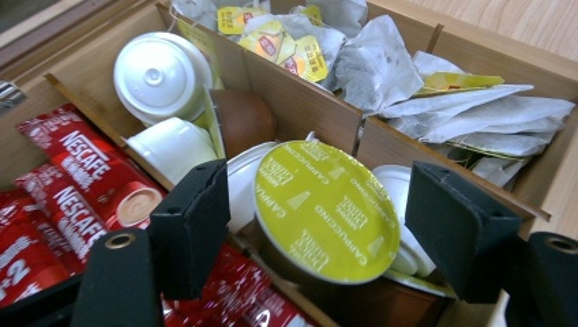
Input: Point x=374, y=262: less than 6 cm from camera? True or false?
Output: false
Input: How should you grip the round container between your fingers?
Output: Gently by its sides, without piercing the lid
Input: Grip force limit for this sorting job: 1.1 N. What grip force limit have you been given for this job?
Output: The grip force limit is 1.1 N.
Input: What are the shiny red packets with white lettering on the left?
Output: Nescafe coffee sachets
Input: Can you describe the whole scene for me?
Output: A wooden box with several compartments holds drink supplies. Red Nescafe packets are on the left, capsules are in the middle, and white paper packets with yellow tags are at the back. Dark gripper fingers reach in around a capsule with a yellow-green cappuccino lid.
